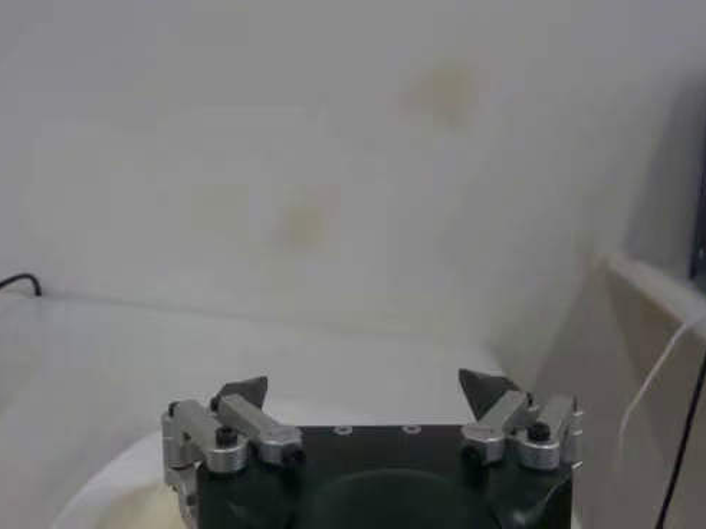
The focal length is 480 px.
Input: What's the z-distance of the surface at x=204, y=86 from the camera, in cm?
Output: 54.3
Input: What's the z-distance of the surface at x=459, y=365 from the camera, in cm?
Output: 66.0
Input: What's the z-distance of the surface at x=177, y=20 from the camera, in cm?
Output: 52.0
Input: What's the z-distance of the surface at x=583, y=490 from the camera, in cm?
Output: 74.3
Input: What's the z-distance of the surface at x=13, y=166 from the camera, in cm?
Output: 57.6
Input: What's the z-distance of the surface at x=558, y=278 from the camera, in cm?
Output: 62.4
